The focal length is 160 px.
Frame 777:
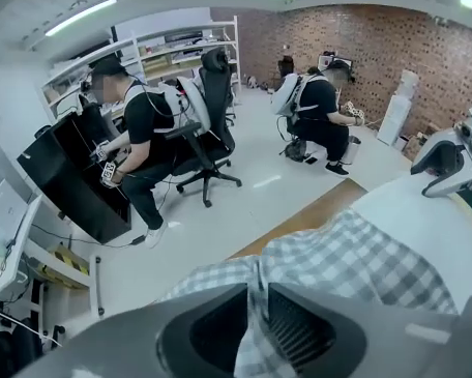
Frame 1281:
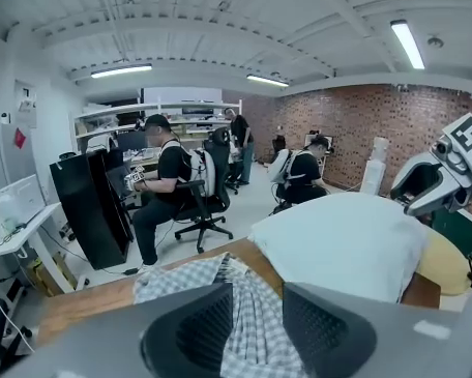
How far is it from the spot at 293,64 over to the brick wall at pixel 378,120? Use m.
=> 2.19
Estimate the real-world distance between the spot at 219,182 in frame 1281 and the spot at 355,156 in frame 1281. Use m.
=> 3.11
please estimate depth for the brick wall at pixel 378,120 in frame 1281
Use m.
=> 2.31
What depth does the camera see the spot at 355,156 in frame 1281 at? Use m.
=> 2.83
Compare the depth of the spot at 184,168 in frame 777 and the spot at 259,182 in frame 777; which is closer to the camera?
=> spot at 184,168 in frame 777
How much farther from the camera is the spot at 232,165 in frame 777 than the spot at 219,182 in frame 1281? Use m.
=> 0.30
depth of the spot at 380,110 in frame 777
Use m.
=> 2.08
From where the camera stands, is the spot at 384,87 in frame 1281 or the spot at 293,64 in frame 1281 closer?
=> spot at 384,87 in frame 1281
